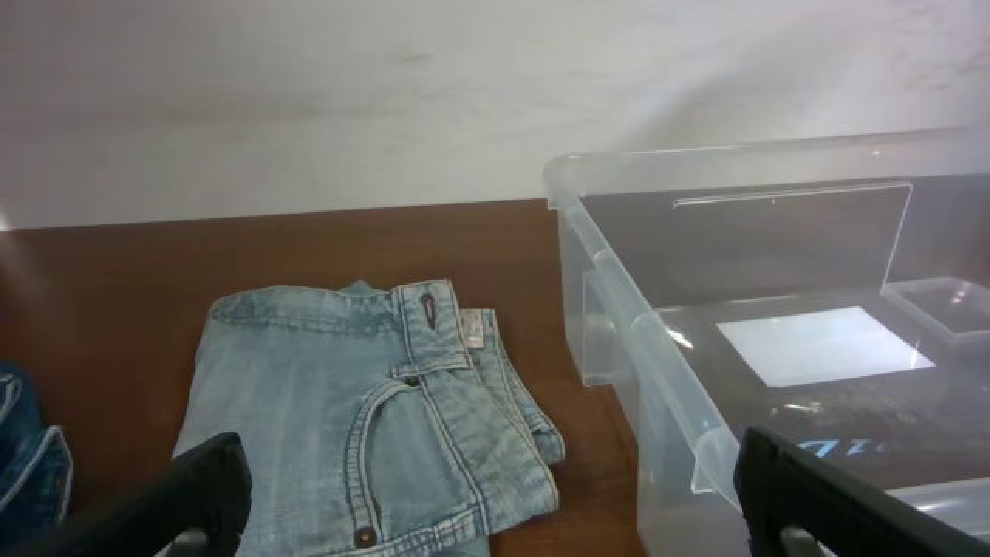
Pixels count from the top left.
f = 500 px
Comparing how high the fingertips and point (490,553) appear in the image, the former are higher.
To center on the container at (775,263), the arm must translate right.
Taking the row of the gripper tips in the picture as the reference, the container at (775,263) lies above it.
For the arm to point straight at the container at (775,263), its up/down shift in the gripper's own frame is 9.2 centimeters down.
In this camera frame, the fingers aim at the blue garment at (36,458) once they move down.
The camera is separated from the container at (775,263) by 40.0 centimeters.
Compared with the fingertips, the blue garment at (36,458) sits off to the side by 23.4 centimeters to the left.
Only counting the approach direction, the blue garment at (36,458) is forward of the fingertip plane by 11.6 centimeters.
